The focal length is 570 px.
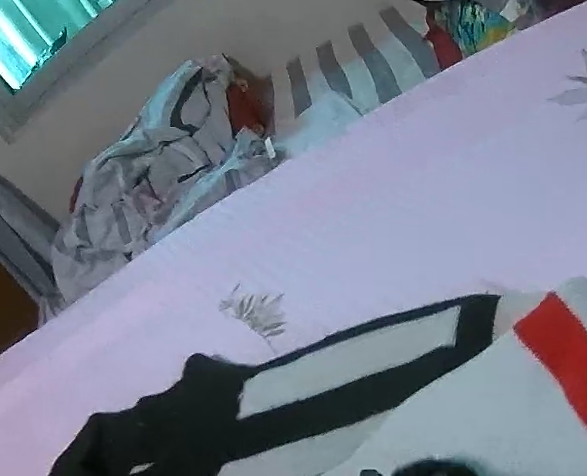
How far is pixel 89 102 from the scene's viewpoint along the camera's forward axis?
173.1 centimetres

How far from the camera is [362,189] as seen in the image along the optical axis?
33.3cm

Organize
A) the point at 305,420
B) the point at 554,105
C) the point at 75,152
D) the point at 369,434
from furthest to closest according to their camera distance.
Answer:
the point at 75,152, the point at 554,105, the point at 305,420, the point at 369,434

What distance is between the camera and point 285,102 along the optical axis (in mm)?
1428

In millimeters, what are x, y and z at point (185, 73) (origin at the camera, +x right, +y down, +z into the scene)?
(-279, -416, 1387)

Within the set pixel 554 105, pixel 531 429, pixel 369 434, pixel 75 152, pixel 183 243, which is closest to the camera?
pixel 531 429

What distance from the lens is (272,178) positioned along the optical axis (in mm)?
415

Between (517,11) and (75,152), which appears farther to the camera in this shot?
(75,152)

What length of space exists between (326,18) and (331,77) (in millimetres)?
348

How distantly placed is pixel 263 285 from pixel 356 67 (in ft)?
3.673

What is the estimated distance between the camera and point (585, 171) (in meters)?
0.238

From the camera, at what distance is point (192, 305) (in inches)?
14.04

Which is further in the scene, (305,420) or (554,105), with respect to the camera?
(554,105)

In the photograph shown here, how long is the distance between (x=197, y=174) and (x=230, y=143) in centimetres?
10.7

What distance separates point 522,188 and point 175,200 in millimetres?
1030

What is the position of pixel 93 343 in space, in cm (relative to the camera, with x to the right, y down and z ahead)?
(-15.3, 7.3, 41.2)

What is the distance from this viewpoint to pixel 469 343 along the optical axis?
20.2cm

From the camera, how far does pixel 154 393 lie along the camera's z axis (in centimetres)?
31.4

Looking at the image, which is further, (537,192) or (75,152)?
(75,152)

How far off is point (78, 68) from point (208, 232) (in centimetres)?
151.3

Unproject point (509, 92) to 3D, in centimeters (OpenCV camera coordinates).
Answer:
(12.4, -9.1, 31.9)

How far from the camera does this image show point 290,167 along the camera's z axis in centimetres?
40.8

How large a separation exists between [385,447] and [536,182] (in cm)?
14.7
